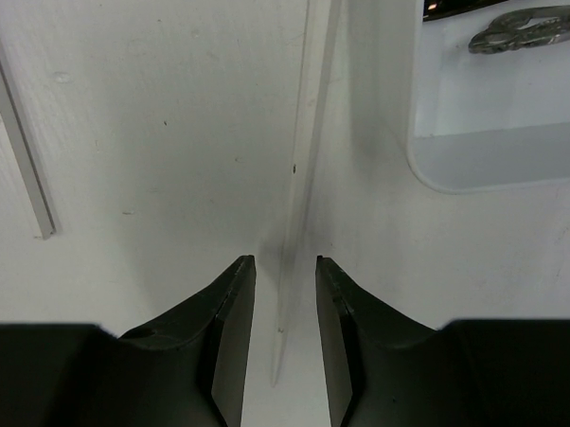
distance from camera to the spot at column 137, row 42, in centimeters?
11.4 centimeters
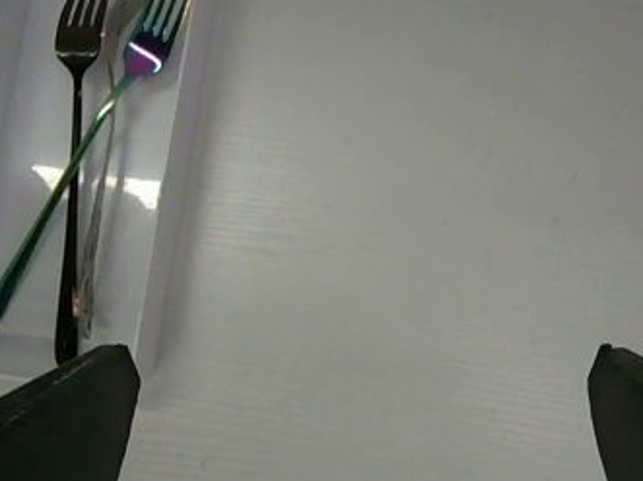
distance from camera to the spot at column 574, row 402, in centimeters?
37.0 centimeters
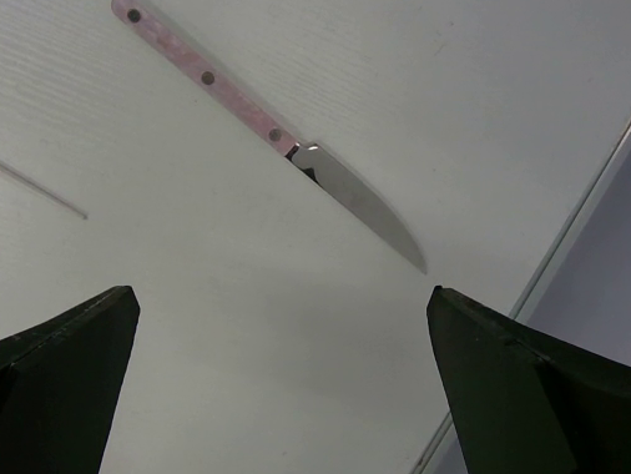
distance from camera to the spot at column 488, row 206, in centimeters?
31.5 centimeters
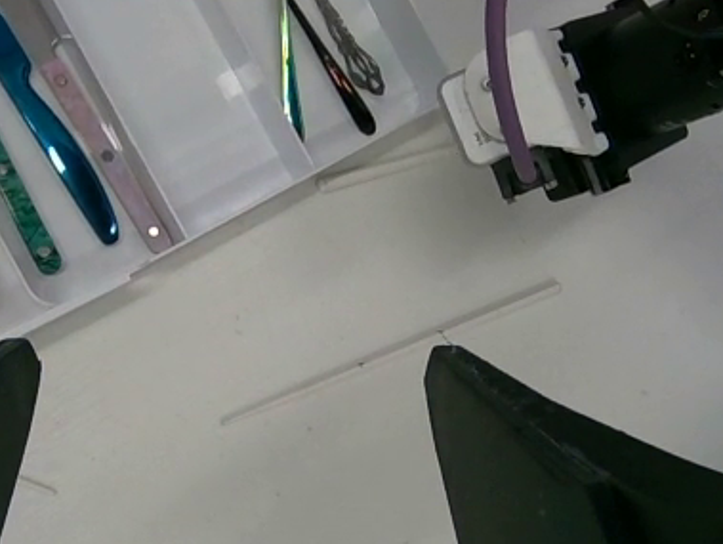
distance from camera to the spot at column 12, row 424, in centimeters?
13.0 centimeters
